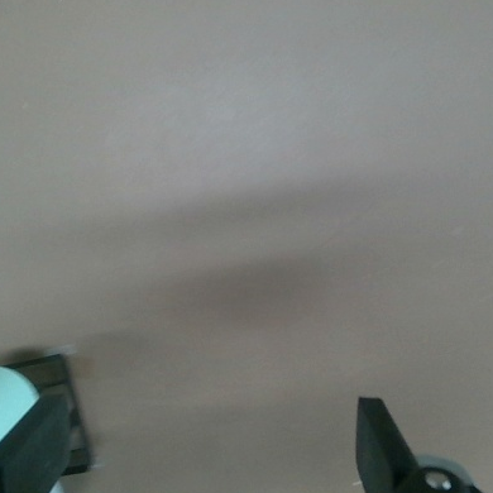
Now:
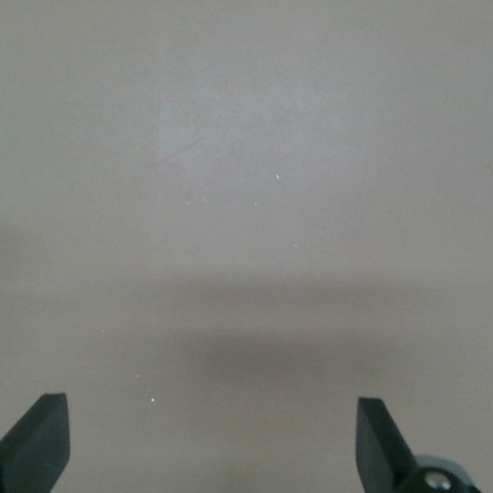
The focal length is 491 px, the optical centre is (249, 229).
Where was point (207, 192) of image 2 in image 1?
[386, 261]
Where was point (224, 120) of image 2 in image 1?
[393, 181]
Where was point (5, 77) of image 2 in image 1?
[142, 181]
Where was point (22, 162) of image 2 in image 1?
[178, 269]
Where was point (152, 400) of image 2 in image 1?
[359, 481]
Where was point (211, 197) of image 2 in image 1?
[391, 266]
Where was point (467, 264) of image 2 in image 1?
out of view
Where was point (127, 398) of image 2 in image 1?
[332, 486]
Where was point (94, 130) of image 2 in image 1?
[252, 220]
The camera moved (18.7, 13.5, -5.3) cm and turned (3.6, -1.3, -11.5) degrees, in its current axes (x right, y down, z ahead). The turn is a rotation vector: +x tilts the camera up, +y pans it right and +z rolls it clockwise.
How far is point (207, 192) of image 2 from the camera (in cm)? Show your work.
In image 1: (386, 261)
Lens distortion: small
With the camera's turn undone = (386, 261) rotated by (-3.6, 1.3, 11.5) degrees = (387, 321)
Parallax in x = 387 − 207 = 180 px
Pixels from centre = 387 − 249 = 138 px
Depth = (focal length × move right − pixels from centre × move ahead) ÷ parallax = (491 × 18.7 − 138 × (-5.3)) ÷ 180 = (9181.7 − (-731.4)) ÷ 180 = 9913.1 ÷ 180 = 55.1 cm
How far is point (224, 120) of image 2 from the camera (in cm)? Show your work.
In image 1: (393, 181)
Lens distortion: small
With the camera's turn undone = (393, 181) rotated by (-3.6, 1.3, 11.5) degrees = (408, 242)
Parallax in x = 408 − 224 = 184 px
Pixels from centre = 408 − 249 = 159 px
Depth = (focal length × move right − pixels from centre × move ahead) ÷ parallax = (491 × 18.7 − 159 × (-5.3)) ÷ 184 = (9181.7 − (-842.7)) ÷ 184 = 10024.4 ÷ 184 = 54.5 cm
